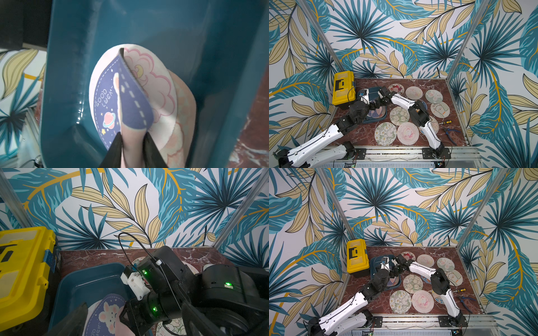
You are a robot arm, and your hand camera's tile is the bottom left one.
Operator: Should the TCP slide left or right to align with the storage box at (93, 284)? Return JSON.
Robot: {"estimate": "left"}
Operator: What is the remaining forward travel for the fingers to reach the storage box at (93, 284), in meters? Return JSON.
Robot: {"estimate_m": 0.247}
